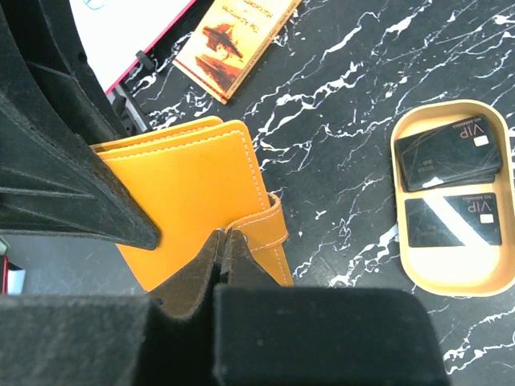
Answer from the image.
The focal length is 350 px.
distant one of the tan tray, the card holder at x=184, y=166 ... the tan tray
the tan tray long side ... 0.19 metres
